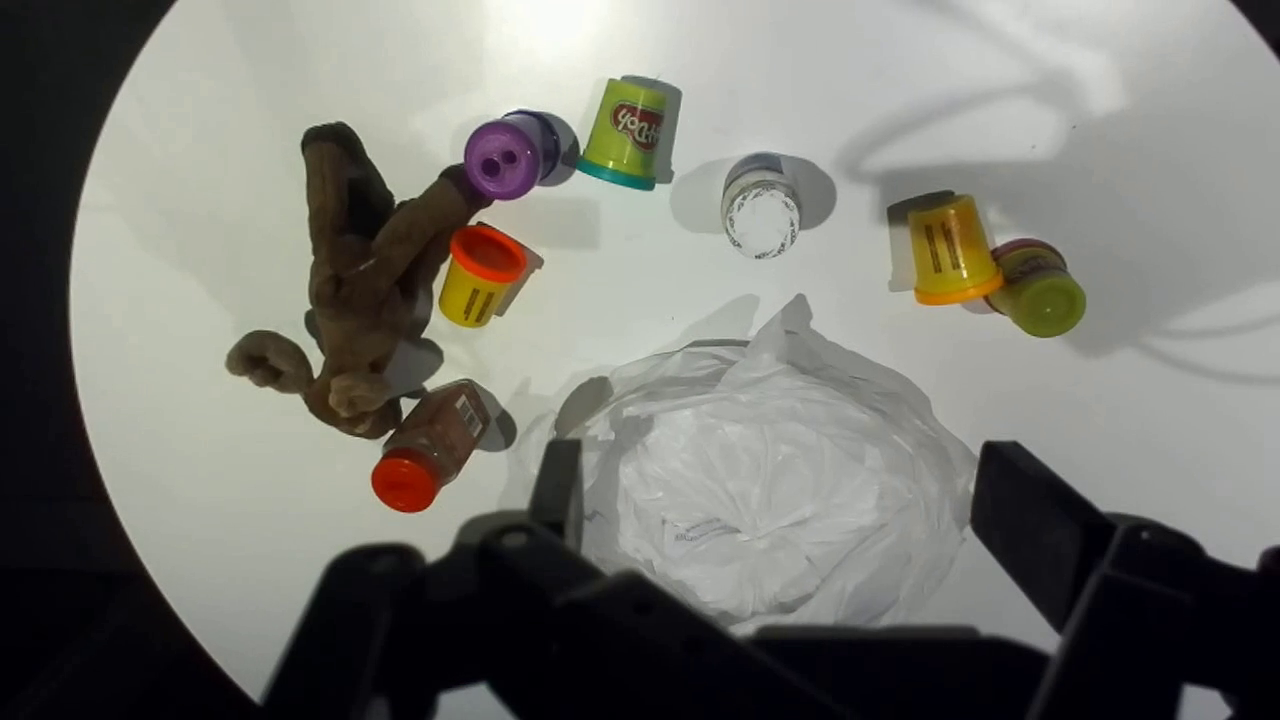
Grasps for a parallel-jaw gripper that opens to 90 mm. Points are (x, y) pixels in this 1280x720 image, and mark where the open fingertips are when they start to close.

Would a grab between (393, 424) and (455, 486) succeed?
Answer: Yes

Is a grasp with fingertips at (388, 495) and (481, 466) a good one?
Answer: Yes

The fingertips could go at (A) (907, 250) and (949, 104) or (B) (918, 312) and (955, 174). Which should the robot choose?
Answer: B

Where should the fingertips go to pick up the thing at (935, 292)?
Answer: [[999, 350], [1023, 227]]

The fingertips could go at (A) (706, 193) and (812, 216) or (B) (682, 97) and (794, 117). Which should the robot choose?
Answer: A

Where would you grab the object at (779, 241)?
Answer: [[703, 209], [815, 203]]

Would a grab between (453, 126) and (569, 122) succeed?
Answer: Yes

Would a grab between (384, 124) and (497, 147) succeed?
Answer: No

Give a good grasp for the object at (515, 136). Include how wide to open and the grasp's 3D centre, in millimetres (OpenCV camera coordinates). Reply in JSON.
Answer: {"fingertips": [[484, 103], [544, 200]], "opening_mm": 66, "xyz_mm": [-79, -129, 449]}

